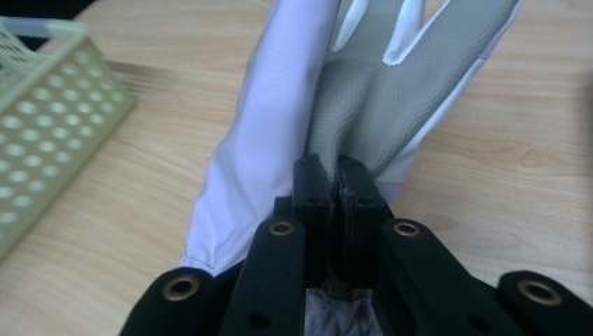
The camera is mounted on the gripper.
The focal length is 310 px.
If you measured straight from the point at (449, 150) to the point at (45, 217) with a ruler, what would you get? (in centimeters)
33.0 cm.
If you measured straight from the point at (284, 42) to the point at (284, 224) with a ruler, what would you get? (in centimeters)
6.1 cm.
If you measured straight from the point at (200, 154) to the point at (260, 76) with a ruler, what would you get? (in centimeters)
17.2 cm.
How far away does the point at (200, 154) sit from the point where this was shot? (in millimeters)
260 mm.
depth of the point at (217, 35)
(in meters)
0.361 m.
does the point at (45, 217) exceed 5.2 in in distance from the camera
Yes.
